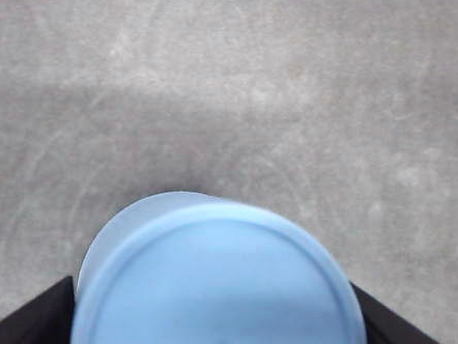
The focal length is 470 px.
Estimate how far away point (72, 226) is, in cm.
19.6
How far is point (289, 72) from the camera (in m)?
0.219
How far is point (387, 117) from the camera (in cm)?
22.3
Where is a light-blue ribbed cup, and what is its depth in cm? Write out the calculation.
Location: (218, 318)
Endpoints: (76, 309), (359, 309)
Size in pixels = 359 - 76 = 283 px
Physical size ≈ 5.5 cm
Depth = focal length × physical size / size in pixels = 470 × 5.5 / 283 = 9.1 cm
